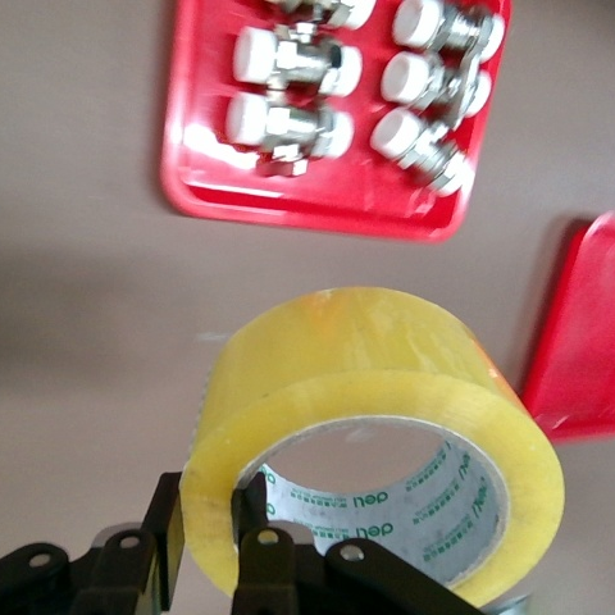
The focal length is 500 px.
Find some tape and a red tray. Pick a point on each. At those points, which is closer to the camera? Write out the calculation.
Tape: at (344, 358), depth ≈ 12.4 cm
Red tray: at (358, 192), depth ≈ 50.4 cm
Depths: 12.4 < 50.4
Answer: tape
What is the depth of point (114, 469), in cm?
49.4
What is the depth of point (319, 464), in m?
0.599
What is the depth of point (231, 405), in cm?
13.3
